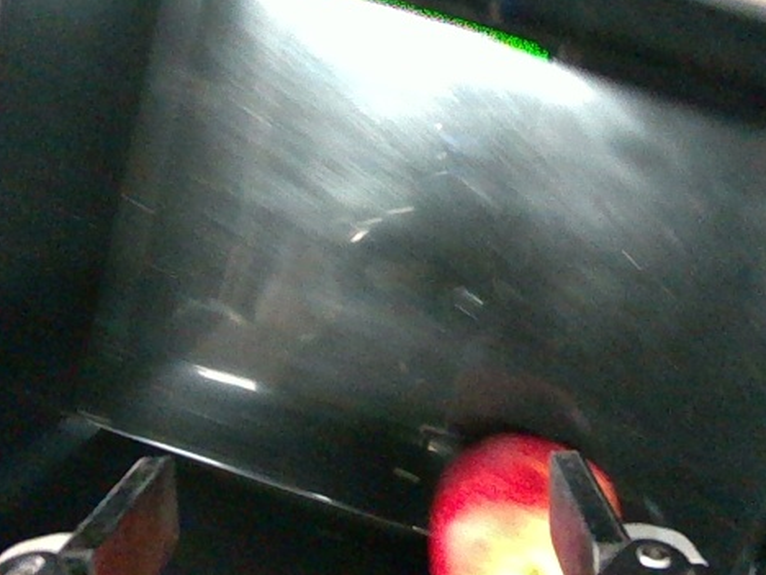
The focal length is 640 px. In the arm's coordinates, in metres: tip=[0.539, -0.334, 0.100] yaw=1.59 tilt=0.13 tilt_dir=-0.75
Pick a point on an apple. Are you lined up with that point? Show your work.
Apple: at (493, 561)
Going straight down, the gripper lands at: (405, 327)
Offset right in the picture ~ 0.036 m
Offset up in the picture ~ -0.069 m
Picture right, in the arm's axes = (cos(yaw), sin(yaw)) = (cos(1.59), sin(1.59)) = (-0.019, 1.000)
Picture up, in the arm's axes = (-sin(yaw), cos(yaw)) = (-1.000, -0.019)
Move = offset right * picture right + offset up * picture up = 0.036 * (-0.019, 1.000) + (-0.069) * (-1.000, -0.019) = (0.068, 0.037) m
Goal = tip + move = (0.539, -0.334) + (0.068, 0.037) = (0.607, -0.297) m
Distance to move = sqrt(0.068**2 + 0.037**2) = 0.077 m
Lined up (within 0.02 m)? 0.077 >= 0.02, so no
